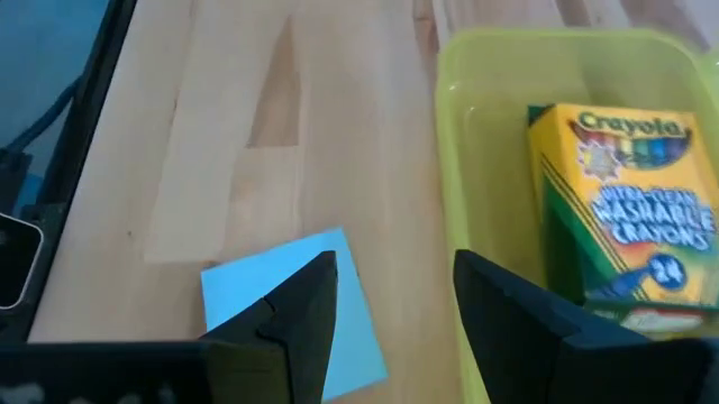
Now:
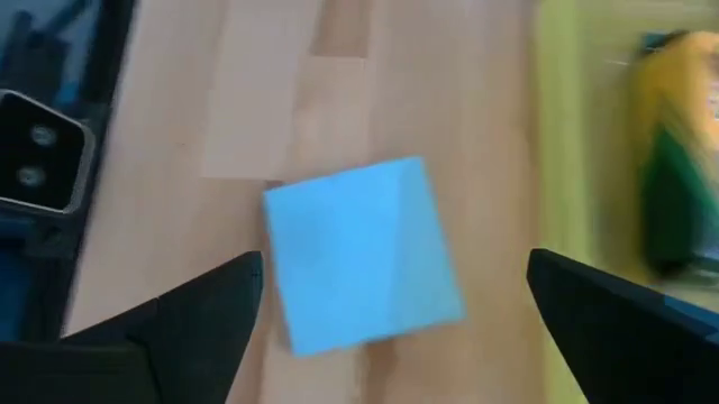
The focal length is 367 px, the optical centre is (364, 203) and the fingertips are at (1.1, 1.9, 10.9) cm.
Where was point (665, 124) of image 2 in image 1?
[551, 180]
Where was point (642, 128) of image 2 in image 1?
[537, 185]
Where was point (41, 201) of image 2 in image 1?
out of view
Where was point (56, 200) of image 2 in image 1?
[3, 297]
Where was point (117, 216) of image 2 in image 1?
[65, 307]
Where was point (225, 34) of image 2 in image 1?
[173, 135]
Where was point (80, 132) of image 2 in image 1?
[36, 232]
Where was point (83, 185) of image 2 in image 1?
[34, 282]
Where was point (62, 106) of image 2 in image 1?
[22, 208]
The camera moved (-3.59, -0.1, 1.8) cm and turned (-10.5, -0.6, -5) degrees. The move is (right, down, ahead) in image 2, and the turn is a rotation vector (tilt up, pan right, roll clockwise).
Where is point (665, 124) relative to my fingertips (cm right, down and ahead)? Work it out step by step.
In image 1: (551, 180)
Lens distortion: small
Corrected for the turn = (551, 180) rotated by (10.5, 0.6, 5) degrees = (565, 128)
Shift in x = 565 − 665 = -100 px
Pixels from centre = 565 − 364 = 201 px
Depth = (focal length × move right − pixels from centre × move ahead) / shift = (367 × (-3.59) − 201 × 1.8) / (-100) = (-1317.53 − 361.8) / (-100) = -1679.33 / (-100) = 16.8 cm
Right of the camera ≈ 14.0 cm
Down from the camera ≈ -3.7 cm
From the fingertips = (right, down, depth) − fingertips = (14.0, -3.7, 16.8) − (1.1, 1.9, 10.9) = (12.9, -5.6, 5.9) cm
Between the fingers? no
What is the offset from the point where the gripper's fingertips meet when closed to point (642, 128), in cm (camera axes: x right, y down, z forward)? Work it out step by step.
In image 1: (537, 185)
Lens distortion: small
Corrected for the turn = (537, 185) rotated by (10.5, 0.6, 5) degrees = (550, 132)
Shift in x = 550 − 642 = -92 px
Pixels from centre = 550 − 364 = 186 px
Depth = (focal length × move right − pixels from centre × move ahead) / shift = (367 × (-3.59) − 186 × 1.8) / (-92) = (-1317.53 − 334.8) / (-92) = -1652.33 / (-92) = 18.0 cm
Right of the camera ≈ 13.8 cm
Down from the camera ≈ -3.7 cm
From the fingertips = (right, down, depth) − fingertips = (13.8, -3.7, 18.0) − (1.1, 1.9, 10.9) = (12.7, -5.6, 7.1) cm
Between the fingers? no
